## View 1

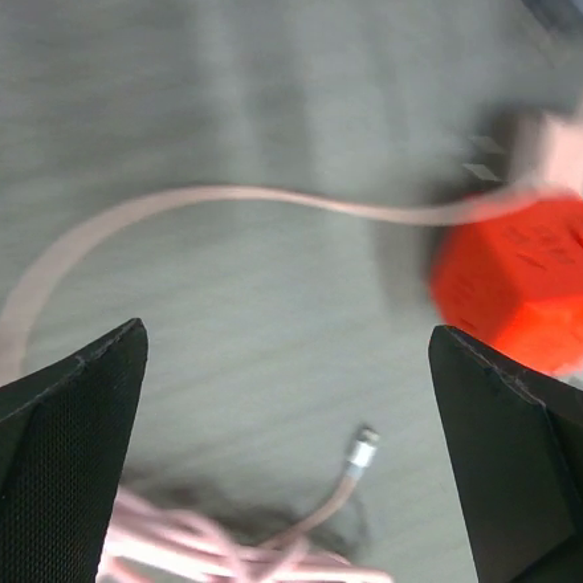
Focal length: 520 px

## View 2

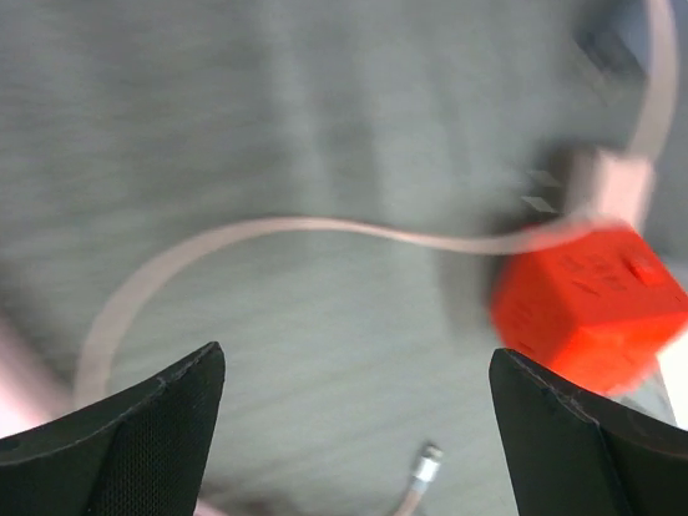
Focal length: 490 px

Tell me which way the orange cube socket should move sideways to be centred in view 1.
left

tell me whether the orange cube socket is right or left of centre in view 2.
right

